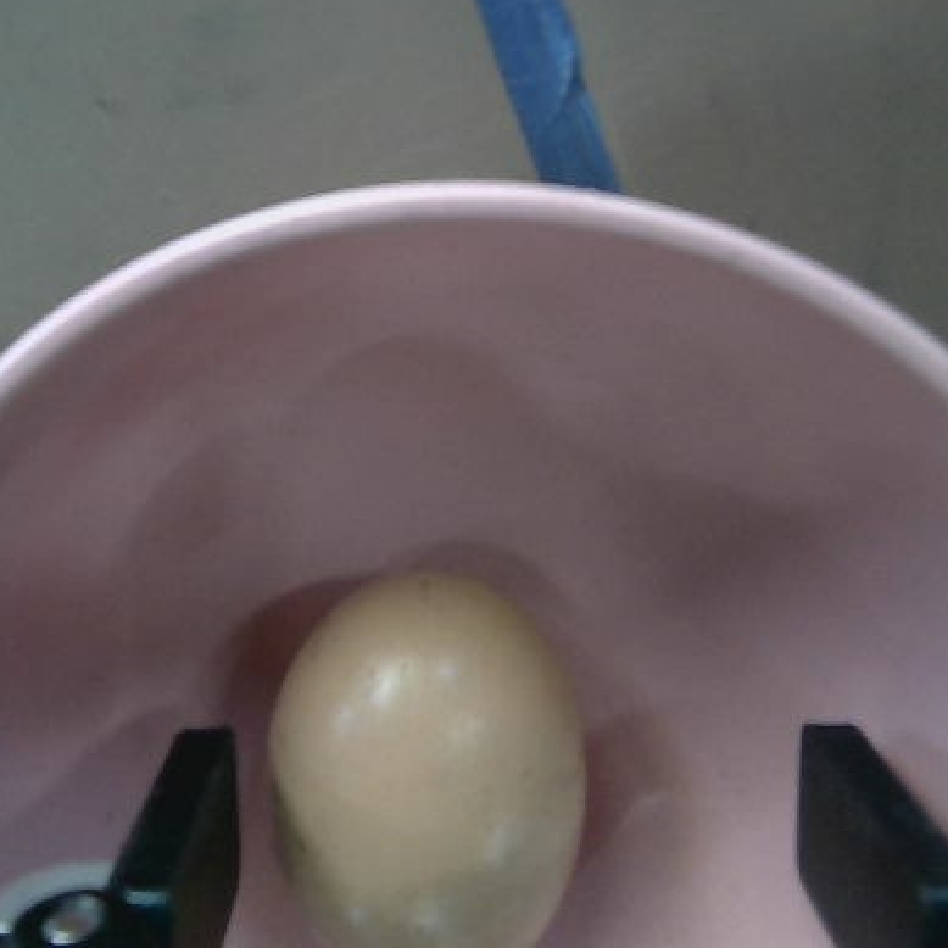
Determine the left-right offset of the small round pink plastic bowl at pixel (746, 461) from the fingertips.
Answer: Right: 28 millimeters
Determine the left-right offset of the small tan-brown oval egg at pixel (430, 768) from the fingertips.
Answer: Left: 12 millimeters
